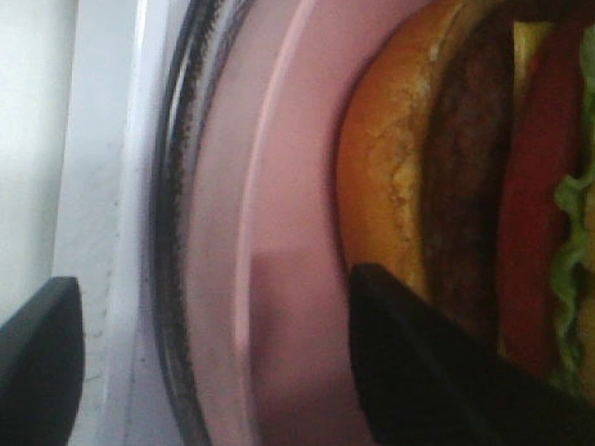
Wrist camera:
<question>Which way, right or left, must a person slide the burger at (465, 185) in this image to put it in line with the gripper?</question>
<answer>Left</answer>
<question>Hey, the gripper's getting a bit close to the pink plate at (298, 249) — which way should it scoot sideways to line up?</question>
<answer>Right</answer>
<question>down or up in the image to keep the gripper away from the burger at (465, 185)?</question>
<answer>Down</answer>
